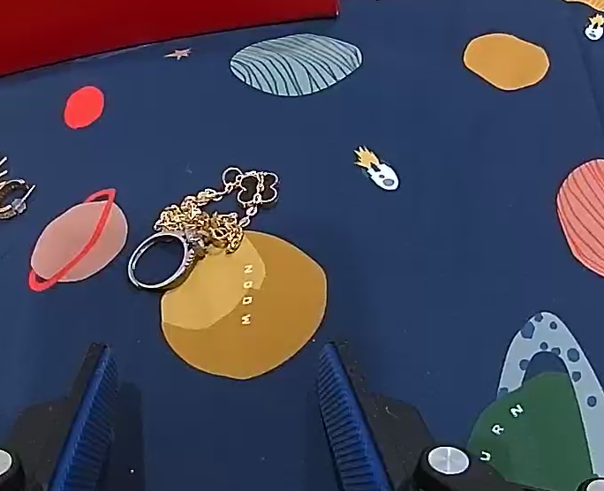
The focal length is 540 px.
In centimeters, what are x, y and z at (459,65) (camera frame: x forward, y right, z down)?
(19.2, 6.1, -6.6)

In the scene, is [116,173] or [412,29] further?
[412,29]

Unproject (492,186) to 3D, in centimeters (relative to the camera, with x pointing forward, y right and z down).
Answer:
(15.6, 5.7, -1.7)

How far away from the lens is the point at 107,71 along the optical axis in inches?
8.63

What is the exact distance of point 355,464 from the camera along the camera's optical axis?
0.284ft

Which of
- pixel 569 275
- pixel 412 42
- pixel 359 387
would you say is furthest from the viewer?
pixel 412 42

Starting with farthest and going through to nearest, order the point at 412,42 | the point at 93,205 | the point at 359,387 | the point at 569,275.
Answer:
1. the point at 412,42
2. the point at 93,205
3. the point at 569,275
4. the point at 359,387

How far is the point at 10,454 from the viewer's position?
0.072 meters

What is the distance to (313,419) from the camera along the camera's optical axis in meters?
0.124

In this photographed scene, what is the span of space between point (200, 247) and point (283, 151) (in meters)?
0.043

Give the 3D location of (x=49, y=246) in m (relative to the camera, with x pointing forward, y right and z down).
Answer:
(0.170, -0.085, 0.001)

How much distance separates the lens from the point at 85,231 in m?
0.171

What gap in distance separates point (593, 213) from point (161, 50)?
0.179 m

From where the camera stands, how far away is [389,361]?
0.425ft

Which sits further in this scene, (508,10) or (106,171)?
(508,10)

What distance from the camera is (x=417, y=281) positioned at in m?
0.142

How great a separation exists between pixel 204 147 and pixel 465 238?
93 mm

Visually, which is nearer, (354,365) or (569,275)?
(354,365)

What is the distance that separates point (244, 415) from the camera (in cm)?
12.7

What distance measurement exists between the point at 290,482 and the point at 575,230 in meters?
0.101

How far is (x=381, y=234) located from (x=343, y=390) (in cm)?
6.2

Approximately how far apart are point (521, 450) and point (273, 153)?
0.385ft

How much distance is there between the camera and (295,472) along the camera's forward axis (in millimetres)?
116
